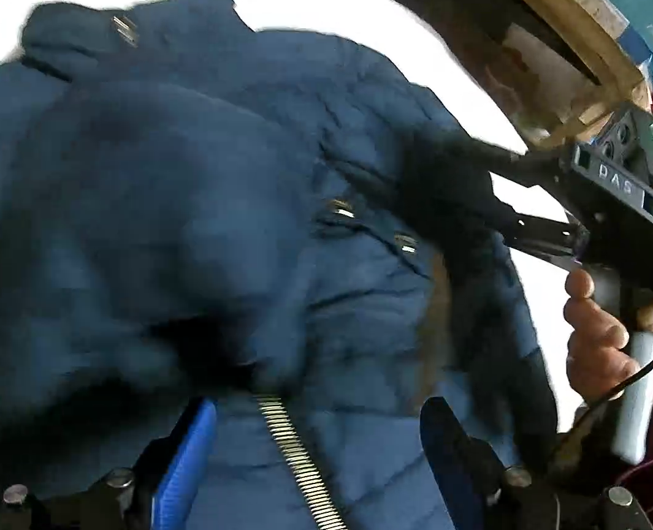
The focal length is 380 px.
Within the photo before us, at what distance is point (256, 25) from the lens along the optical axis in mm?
319

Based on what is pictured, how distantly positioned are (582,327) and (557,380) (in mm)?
146

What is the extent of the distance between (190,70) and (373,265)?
17.4 centimetres

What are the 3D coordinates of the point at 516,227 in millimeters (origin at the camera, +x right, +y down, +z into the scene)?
(127, -28, 230)

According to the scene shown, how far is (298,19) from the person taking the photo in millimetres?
359

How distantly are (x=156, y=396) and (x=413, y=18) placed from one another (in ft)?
2.223

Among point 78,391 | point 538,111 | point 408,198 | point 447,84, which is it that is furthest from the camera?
point 538,111

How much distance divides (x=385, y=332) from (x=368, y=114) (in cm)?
15.1

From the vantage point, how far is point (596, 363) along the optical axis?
15.2 centimetres

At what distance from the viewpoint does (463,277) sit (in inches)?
9.32

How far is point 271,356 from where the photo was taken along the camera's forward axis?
15.5 cm

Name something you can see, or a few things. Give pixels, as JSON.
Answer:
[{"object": "navy puffer jacket", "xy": [119, 230]}]

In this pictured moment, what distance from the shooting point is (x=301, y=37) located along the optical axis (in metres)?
0.271

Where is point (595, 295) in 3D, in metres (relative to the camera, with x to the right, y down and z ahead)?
(0.143, 0.012, 0.163)

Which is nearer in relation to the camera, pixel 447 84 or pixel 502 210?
pixel 502 210

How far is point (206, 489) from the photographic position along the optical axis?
0.421ft

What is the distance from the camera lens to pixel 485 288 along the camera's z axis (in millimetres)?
234

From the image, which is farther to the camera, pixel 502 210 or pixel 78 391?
pixel 502 210
